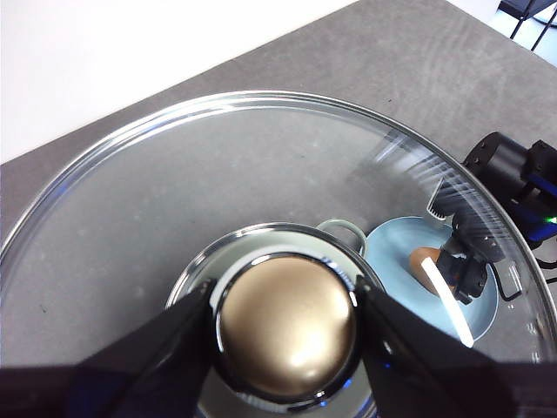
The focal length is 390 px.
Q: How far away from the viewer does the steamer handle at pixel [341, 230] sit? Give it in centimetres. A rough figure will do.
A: 61
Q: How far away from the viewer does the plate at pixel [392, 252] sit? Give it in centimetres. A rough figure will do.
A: 59
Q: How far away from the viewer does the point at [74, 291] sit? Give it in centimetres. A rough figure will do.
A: 52
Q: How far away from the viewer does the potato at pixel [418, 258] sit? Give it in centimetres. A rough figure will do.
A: 53
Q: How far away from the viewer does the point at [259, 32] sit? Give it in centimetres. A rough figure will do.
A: 82
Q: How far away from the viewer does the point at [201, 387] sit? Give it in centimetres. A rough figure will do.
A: 11
